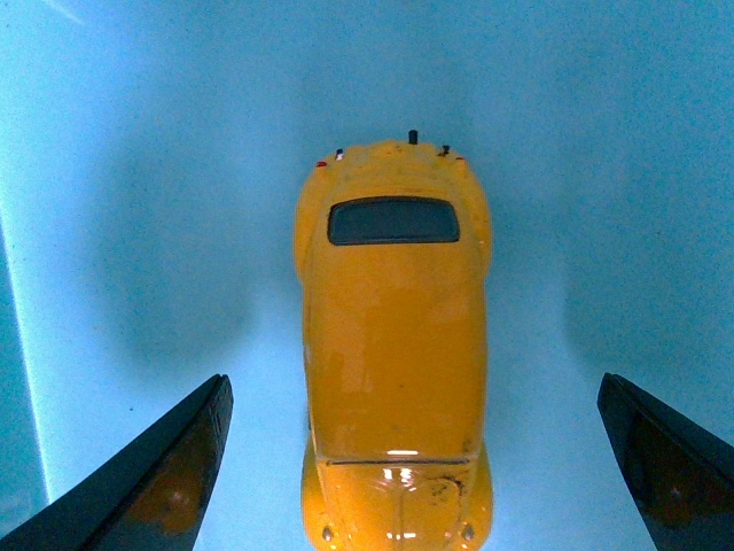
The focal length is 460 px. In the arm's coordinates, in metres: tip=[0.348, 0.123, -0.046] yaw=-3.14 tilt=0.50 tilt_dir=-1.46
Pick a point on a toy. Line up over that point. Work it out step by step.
Toy: at (392, 343)
Going straight down, the gripper lands at: (406, 378)
Error right in the picture ≈ -0.003 m
Error up in the picture ≈ 0.011 m
Picture right, in the arm's axes = (cos(yaw), sin(yaw)) = (cos(-3.14), sin(-3.14)) = (-1.000, -0.002)
Picture up, in the arm's axes = (-sin(yaw), cos(yaw)) = (0.002, -1.000)
Move = error right × picture right + error up × picture up = -0.003 × (-1.000, -0.002) + 0.011 × (0.002, -1.000) = (0.003, -0.011) m
New position = tip + move = (0.348, 0.123) + (0.003, -0.011) = (0.351, 0.112) m
Length of the move = √(0.003² + (-0.011)²) = 0.011 m
Already lined up (within 0.02 m)? 0.011 < 0.02, so yes
